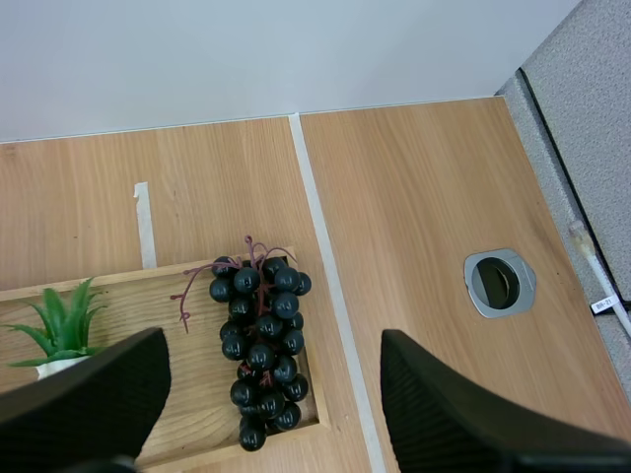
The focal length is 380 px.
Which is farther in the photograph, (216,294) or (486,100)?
(486,100)

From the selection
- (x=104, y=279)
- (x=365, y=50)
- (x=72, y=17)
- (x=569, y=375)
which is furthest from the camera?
(x=569, y=375)

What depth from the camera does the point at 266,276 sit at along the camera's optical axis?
0.325 meters

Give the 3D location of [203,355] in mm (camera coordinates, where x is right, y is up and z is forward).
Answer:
(-98, -99, 327)

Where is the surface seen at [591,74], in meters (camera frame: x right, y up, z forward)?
(0.261, 0.159, 0.362)

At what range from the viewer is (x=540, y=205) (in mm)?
435

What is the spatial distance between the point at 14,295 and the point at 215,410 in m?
0.186

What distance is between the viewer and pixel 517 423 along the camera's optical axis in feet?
0.203

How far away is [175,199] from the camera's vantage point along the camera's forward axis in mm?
370

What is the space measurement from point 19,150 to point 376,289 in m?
0.367

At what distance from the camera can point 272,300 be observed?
310mm

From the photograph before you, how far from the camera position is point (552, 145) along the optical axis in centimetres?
42.5

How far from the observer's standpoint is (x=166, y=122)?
38.7 cm

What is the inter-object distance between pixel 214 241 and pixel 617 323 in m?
0.410

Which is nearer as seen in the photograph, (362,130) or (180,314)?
(180,314)

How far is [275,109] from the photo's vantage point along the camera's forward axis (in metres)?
0.406

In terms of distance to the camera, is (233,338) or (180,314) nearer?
(233,338)

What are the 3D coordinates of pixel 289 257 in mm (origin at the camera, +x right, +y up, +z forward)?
(-26, -16, 350)

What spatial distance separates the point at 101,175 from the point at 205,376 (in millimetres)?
215

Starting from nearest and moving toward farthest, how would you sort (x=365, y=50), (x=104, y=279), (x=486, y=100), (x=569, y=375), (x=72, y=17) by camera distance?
(x=72, y=17)
(x=104, y=279)
(x=365, y=50)
(x=569, y=375)
(x=486, y=100)

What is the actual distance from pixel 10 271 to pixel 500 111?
542mm

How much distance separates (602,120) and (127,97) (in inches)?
17.35

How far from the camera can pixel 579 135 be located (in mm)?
385
